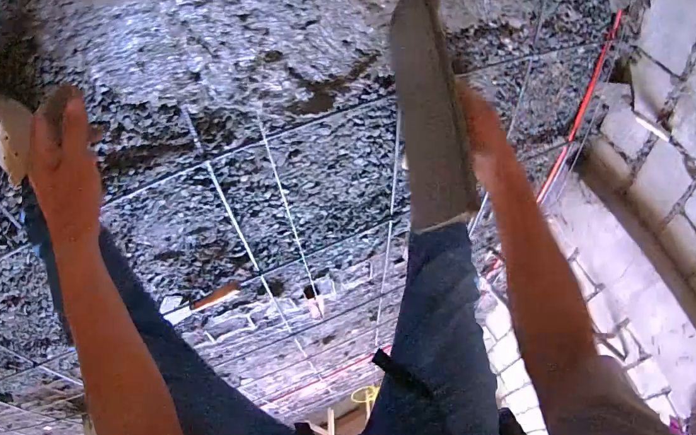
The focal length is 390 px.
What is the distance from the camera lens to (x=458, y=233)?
760mm

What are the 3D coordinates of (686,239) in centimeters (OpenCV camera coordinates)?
(126.0, 8.3, 102.8)

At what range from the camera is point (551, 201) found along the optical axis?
59.42 inches

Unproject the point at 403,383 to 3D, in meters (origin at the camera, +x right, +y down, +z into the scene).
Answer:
(0.085, 0.245, 0.535)

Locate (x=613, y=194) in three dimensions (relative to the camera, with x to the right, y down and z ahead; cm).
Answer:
(105.1, -8.8, 126.9)

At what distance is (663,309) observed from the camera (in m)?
1.08

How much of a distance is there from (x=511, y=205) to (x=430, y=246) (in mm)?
348

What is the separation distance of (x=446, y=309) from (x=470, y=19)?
1.866 feet

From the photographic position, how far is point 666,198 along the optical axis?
1.05m

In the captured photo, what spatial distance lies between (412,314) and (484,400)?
0.19 meters

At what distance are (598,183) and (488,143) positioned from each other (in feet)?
4.04

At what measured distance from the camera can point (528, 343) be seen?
359 mm

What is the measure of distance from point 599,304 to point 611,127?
81.3 centimetres

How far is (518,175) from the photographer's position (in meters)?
0.39

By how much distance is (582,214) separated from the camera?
141.0 centimetres

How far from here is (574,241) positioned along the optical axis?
1.59 m

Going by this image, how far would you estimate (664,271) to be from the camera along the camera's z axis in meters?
1.20
